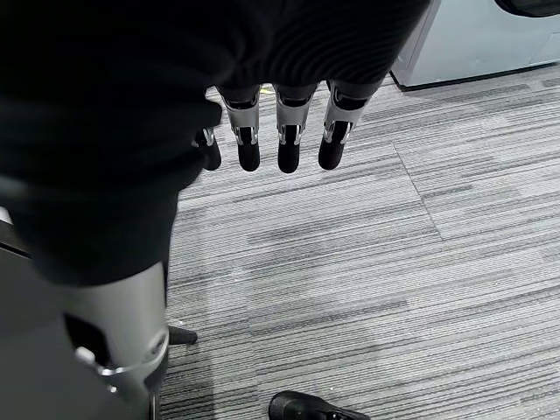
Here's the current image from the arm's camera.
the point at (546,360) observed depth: 19 in
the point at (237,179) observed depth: 29 in
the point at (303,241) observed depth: 25 in
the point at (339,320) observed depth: 22 in
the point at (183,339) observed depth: 20 in
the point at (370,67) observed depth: 3 in
